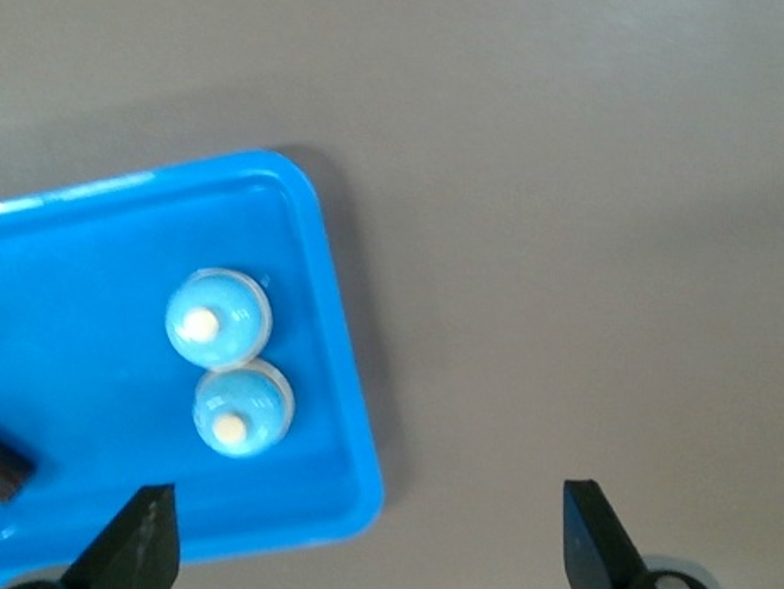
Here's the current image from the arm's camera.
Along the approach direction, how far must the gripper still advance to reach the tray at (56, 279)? Approximately 10.9 in.
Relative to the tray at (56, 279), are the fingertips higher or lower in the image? Lower.
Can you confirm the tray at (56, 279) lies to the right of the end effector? Nope.
